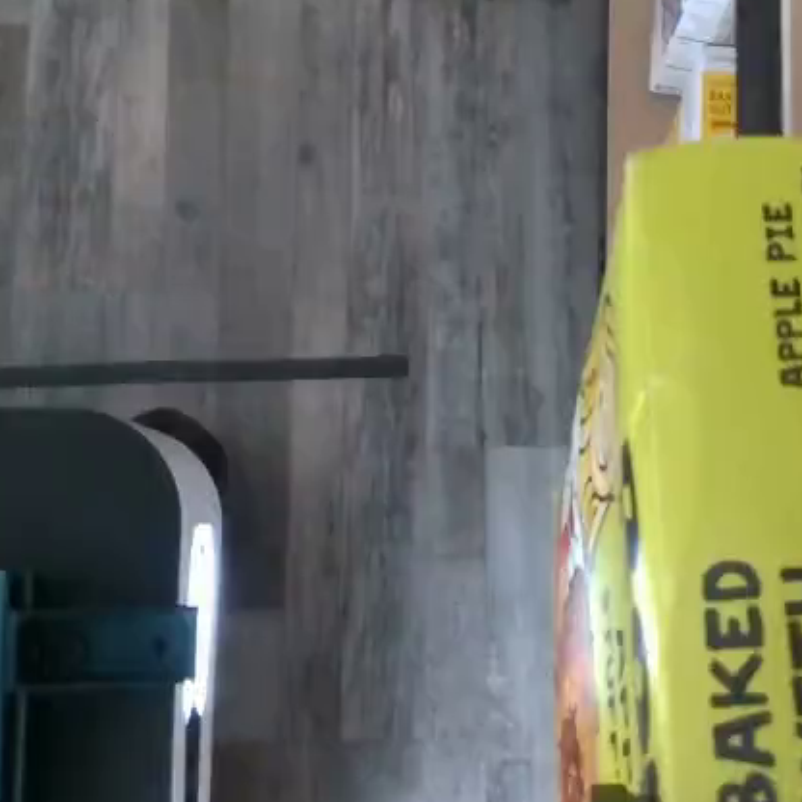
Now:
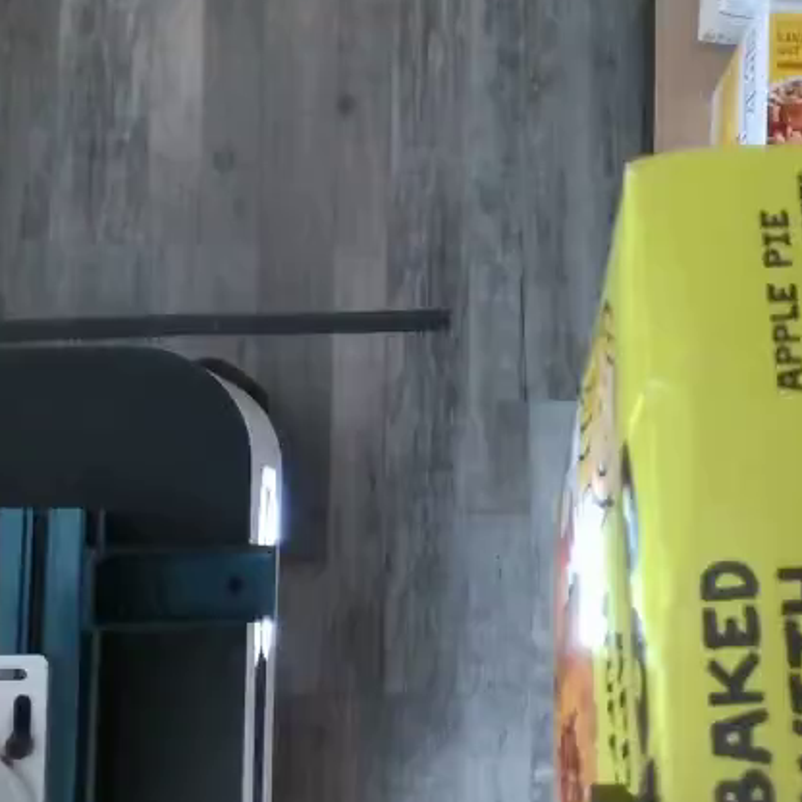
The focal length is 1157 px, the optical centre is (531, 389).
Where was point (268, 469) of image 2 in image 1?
[203, 526]
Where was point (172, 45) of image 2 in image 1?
[136, 96]
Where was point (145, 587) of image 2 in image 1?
[71, 647]
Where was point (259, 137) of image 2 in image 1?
[221, 187]
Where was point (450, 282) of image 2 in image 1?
[407, 330]
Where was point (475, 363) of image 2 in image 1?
[432, 409]
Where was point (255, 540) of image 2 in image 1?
[183, 600]
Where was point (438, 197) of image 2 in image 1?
[397, 245]
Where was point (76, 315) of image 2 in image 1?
[38, 363]
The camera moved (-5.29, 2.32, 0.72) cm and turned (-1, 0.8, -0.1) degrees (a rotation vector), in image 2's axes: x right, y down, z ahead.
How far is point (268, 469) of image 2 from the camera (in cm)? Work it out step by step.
Match in image 1: (203, 526)
Lens distortion: small
With the camera's turn undone = (203, 526) rotated by (1, -0.8, 0.1) degrees = (186, 505)
Parallax in x = 186 − 268 = -82 px
Pixels from centre = 186 − 531 = -345 px
Depth = (focal length × move right − pixels from centre × move ahead) / parallax = (1157 × (-5.29) − (-345) × 0.72) / (-82) = (-6120.53 − (-248.4)) / (-82) = -5872.13 / (-82) = 71.6 cm
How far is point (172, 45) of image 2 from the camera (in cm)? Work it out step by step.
Match in image 1: (136, 96)
Lens distortion: small
With the camera's turn undone = (136, 96) rotated by (1, -0.8, 0.1) degrees = (117, 72)
Parallax in x = 117 − 172 = -55 px
Pixels from centre = 117 − 531 = -414 px
Depth = (focal length × move right − pixels from centre × move ahead) / parallax = (1157 × (-5.29) − (-414) × 0.72) / (-55) = (-6120.53 − (-298.08)) / (-55) = -5822.45 / (-55) = 105.9 cm
